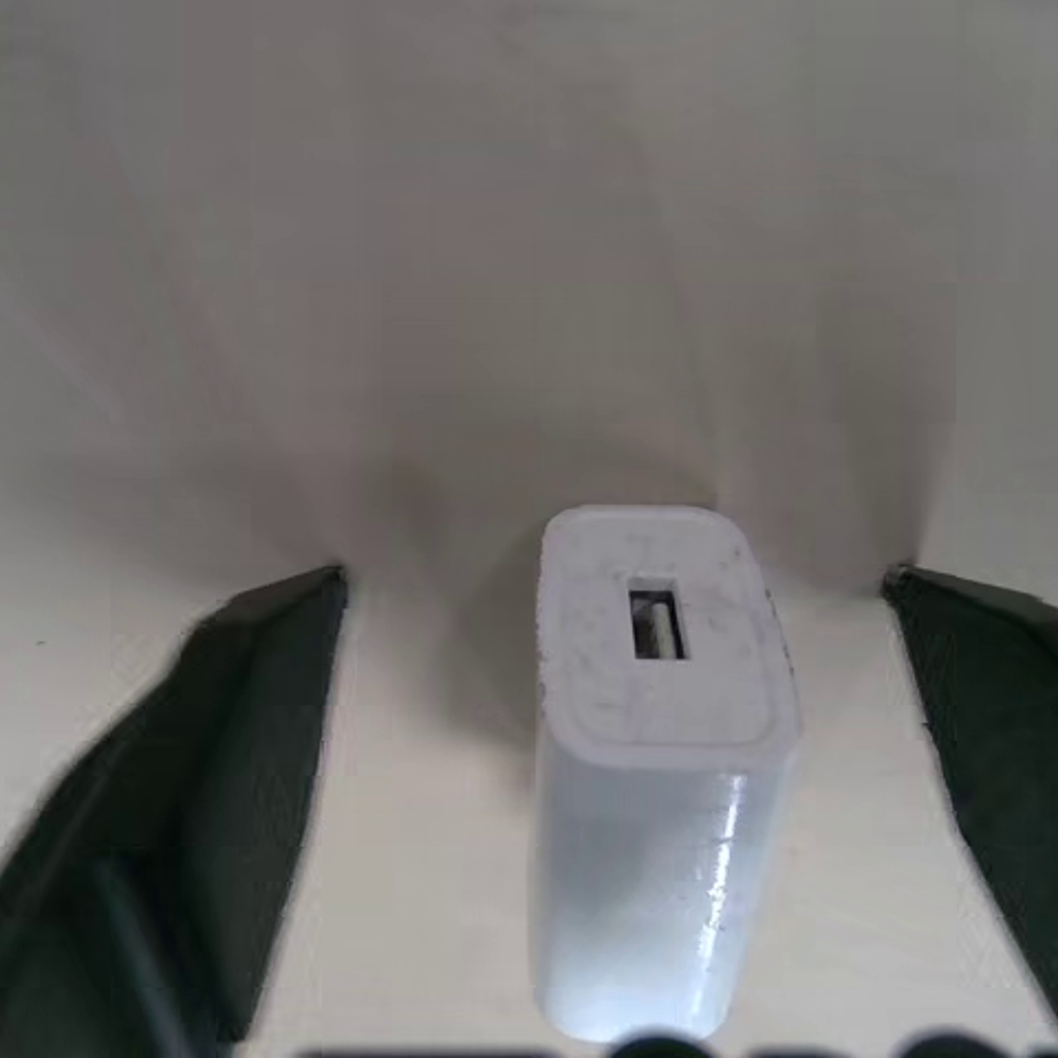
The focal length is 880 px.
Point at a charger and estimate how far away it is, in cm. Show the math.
Position in the image: (664, 761)
Edges: (537, 771), (786, 777)
Span in the image = sqrt((786 - 537)^2 + (777 - 771)^2) = 249 px
Actual span: about 2.2 cm
Distance from the camera = focal length * actual span / span in the image = 880 * 2.2 / 249 = 7.8 cm
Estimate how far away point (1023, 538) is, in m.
0.096
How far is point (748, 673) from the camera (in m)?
0.080
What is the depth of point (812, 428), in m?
0.090
